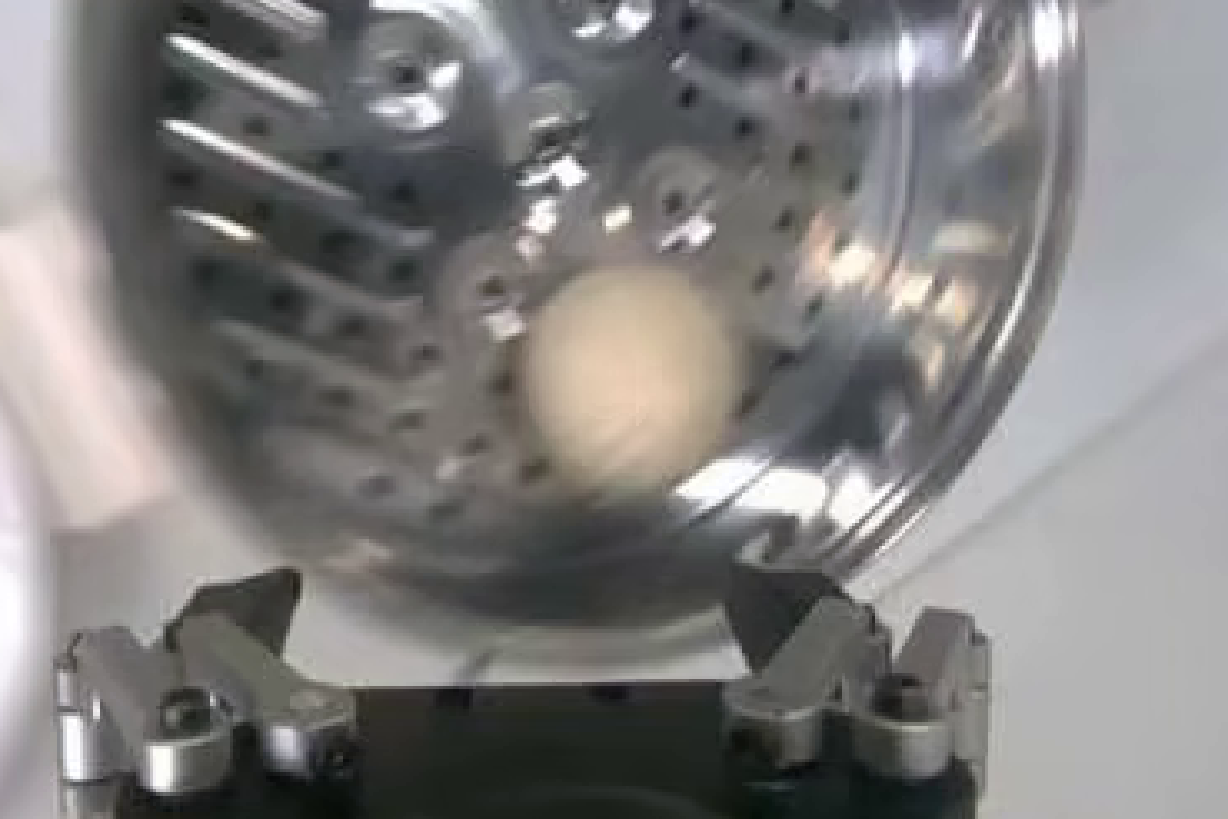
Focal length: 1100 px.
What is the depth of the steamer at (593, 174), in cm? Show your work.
Physical size ≈ 28.7 cm
Opposite edges: (84, 174), (1073, 174)
Size in pixels = 1073 - 84 = 989 px
Distance from the camera = focal length · physical size / size in pixels = 1100 · 28.7 / 989 = 31.9 cm
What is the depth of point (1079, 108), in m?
0.326
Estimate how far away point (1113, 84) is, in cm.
60.8
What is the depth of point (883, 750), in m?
0.148
